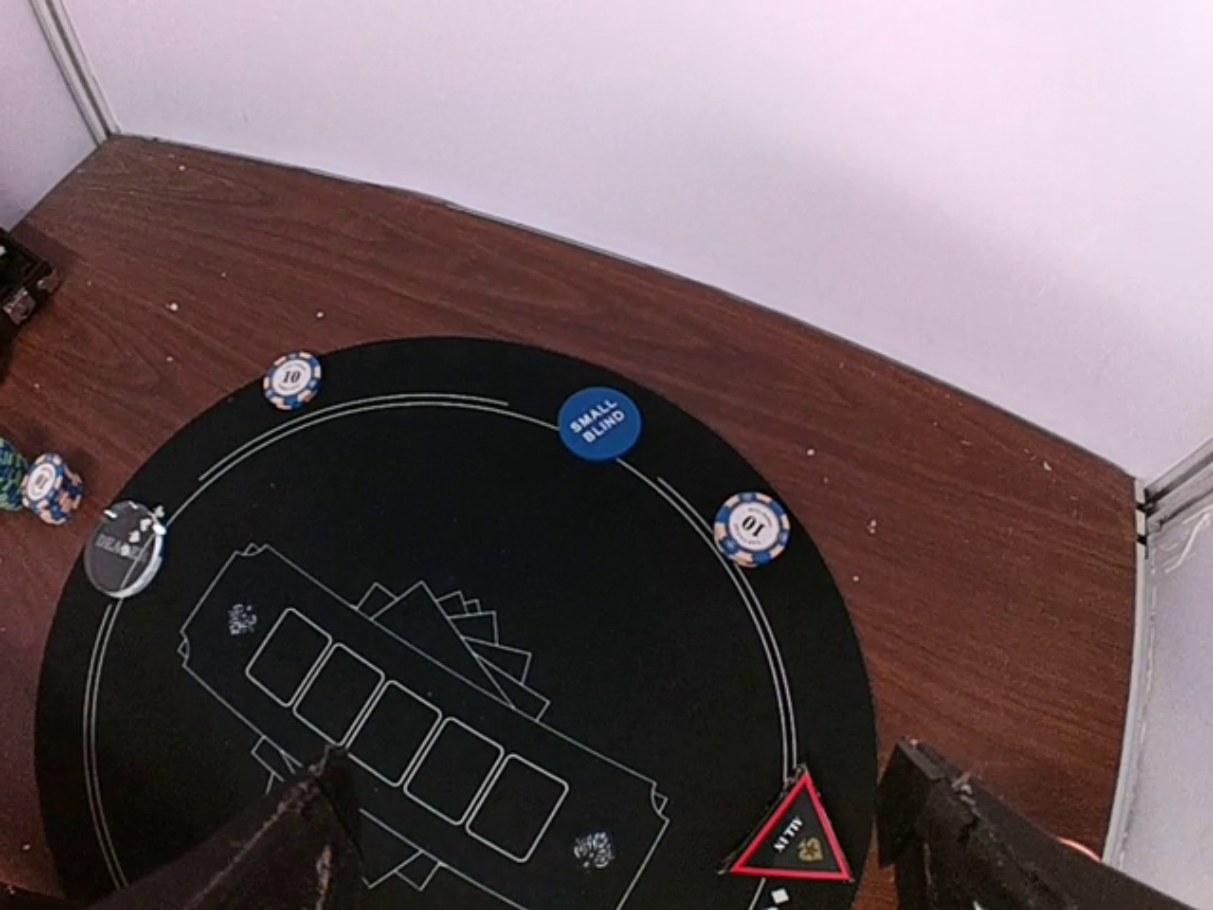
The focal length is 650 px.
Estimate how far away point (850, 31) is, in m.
0.269
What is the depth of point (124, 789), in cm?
24.6
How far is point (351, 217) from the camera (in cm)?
46.3
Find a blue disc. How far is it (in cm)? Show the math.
Position in the image: (599, 418)
Edges: (572, 396), (626, 450)
Span in the image = √((626 - 572)² + (450 - 396)²) = 76 px
True span ≈ 4.7 cm
Depth = focal length · true span / span in the image = 650 · 4.7 / 76 = 40.2 cm
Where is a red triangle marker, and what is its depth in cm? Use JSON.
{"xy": [793, 844], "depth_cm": 25.8}
